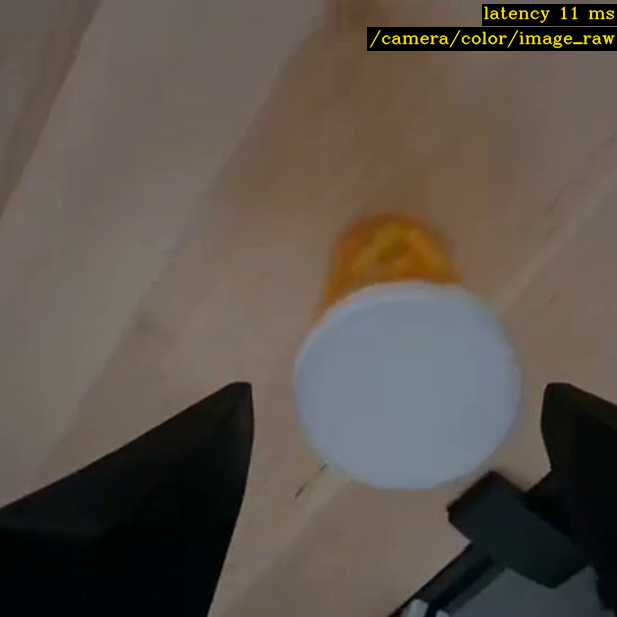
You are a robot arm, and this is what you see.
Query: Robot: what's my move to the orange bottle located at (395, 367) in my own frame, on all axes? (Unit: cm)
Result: 0.2 cm to the left, then 0.8 cm up, then 0.2 cm forward
